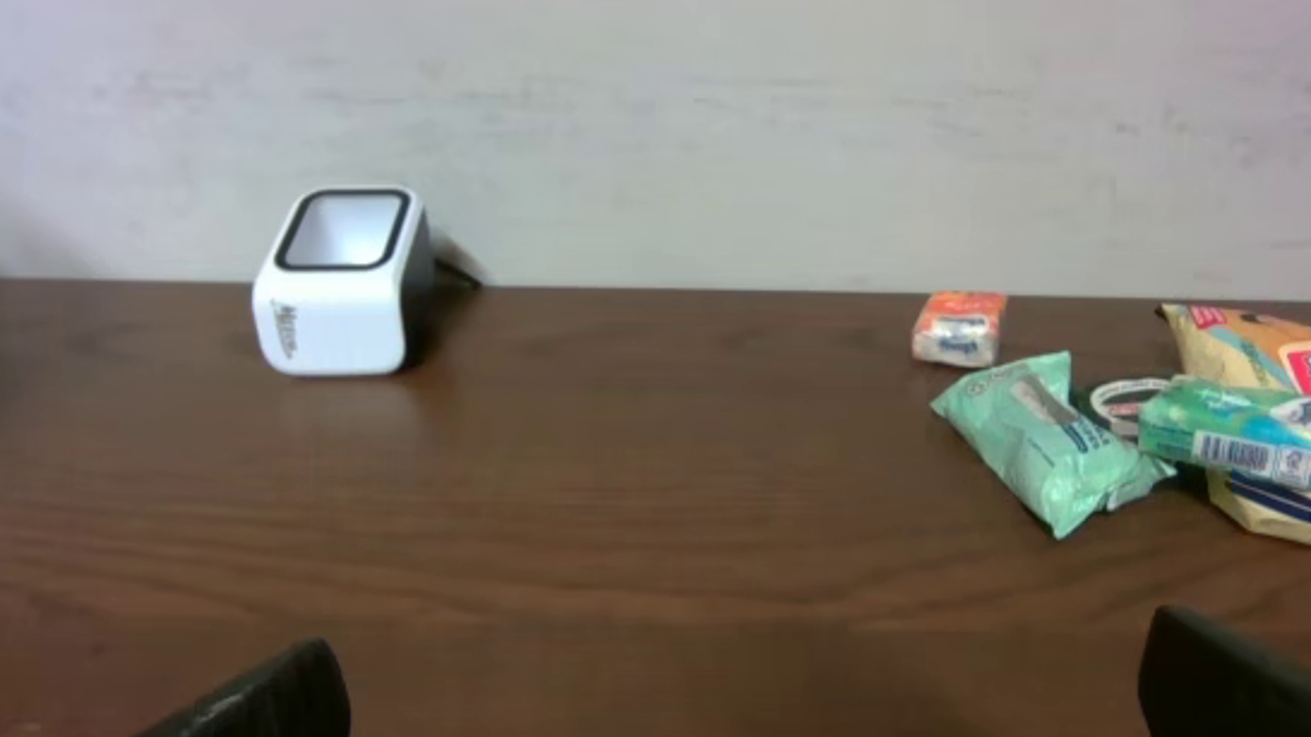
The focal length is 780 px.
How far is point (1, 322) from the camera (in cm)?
55.1
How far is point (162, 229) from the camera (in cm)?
59.5
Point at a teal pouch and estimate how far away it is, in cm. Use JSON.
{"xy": [1064, 464], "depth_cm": 36.5}
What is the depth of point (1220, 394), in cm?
36.0
